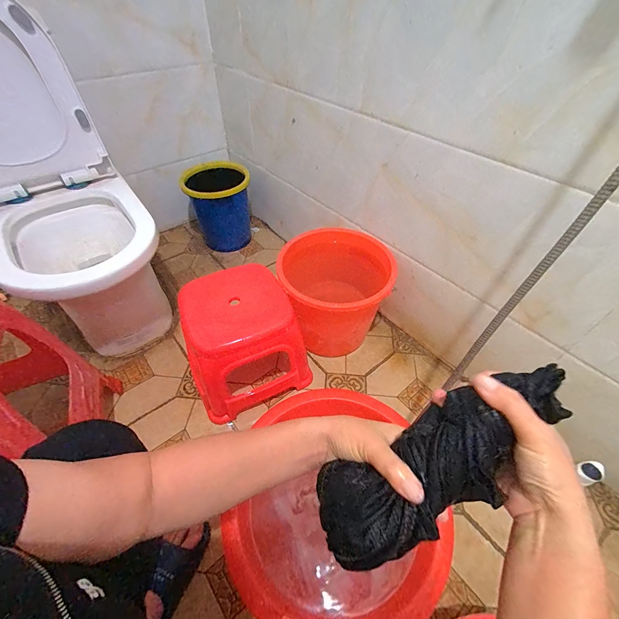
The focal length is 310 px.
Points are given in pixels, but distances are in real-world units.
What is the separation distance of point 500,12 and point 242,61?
2.705ft

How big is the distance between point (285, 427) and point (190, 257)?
1081 mm

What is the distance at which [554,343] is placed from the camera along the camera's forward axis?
655 millimetres

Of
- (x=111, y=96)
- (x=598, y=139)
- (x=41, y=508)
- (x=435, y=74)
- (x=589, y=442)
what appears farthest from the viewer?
(x=111, y=96)

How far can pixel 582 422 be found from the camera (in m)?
0.683

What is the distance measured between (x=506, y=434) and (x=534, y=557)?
8.7 centimetres

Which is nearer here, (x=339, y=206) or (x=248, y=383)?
(x=248, y=383)

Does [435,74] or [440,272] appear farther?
[440,272]

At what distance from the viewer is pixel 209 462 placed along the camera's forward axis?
13.53 inches

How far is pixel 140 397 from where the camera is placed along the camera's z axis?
845 millimetres

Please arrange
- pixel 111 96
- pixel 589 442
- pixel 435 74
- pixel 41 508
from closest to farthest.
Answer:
1. pixel 41 508
2. pixel 435 74
3. pixel 589 442
4. pixel 111 96

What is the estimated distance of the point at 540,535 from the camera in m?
0.236

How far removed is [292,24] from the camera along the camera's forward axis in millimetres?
844

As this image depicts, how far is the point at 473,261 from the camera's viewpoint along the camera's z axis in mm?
708

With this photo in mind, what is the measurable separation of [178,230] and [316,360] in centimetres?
85.6

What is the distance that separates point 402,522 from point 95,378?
0.777 meters

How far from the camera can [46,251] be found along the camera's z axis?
82.4 cm

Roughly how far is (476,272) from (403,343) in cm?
35.3

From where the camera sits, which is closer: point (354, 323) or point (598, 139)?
point (598, 139)

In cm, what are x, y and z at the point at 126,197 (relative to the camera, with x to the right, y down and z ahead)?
(-53.4, -32.6, 89.3)

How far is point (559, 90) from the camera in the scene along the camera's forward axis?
0.473 meters

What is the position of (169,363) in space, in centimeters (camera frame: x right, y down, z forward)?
(-42.5, 16.3, 92.6)

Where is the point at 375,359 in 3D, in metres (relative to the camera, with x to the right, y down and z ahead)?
(0.206, 0.157, 0.958)
